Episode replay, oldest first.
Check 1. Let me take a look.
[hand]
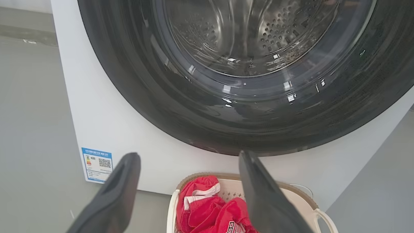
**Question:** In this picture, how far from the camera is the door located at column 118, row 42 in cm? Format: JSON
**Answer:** {"estimate_cm": 37.5}

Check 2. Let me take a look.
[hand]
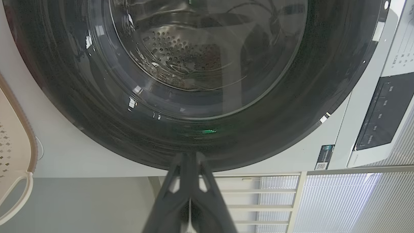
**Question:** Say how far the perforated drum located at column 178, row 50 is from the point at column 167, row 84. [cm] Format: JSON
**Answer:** {"estimate_cm": 6.3}

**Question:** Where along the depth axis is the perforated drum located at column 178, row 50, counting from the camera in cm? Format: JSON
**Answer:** {"estimate_cm": 41.5}

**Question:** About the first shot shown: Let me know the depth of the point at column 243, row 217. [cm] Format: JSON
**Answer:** {"estimate_cm": 43.4}

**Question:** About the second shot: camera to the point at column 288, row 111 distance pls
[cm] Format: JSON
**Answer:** {"estimate_cm": 41.2}

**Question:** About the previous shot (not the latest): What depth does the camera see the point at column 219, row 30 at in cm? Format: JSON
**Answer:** {"estimate_cm": 41.7}

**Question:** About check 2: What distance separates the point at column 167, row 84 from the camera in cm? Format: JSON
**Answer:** {"estimate_cm": 44.0}

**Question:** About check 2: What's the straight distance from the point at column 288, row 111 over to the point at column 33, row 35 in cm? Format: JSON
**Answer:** {"estimate_cm": 40.2}

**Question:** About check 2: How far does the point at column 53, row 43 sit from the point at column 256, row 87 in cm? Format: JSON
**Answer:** {"estimate_cm": 31.7}

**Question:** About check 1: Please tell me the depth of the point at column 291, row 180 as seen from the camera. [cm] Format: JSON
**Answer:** {"estimate_cm": 56.0}

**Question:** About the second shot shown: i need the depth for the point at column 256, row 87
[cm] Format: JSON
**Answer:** {"estimate_cm": 42.1}

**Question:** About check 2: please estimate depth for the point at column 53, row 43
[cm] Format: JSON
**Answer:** {"estimate_cm": 34.6}

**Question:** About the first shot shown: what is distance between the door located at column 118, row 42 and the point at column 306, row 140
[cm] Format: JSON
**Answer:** {"estimate_cm": 35.2}

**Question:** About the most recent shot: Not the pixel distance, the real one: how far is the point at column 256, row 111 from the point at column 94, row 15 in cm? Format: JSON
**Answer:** {"estimate_cm": 30.1}

